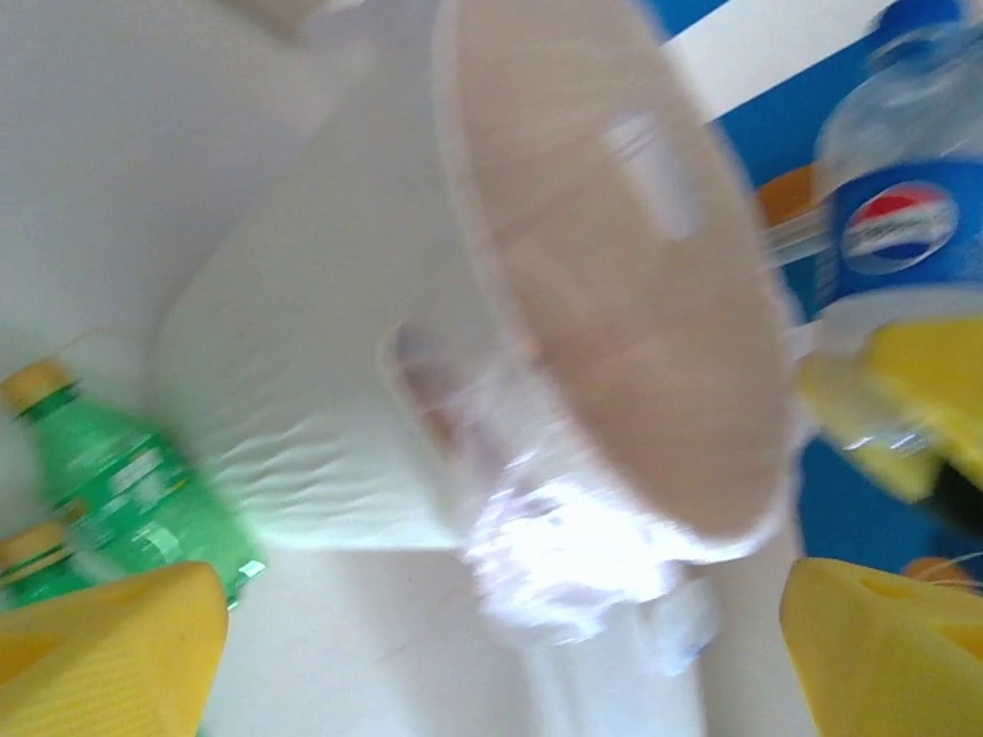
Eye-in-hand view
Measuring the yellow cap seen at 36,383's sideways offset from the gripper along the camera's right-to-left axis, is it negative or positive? positive
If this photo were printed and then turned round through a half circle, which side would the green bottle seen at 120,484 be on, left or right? right
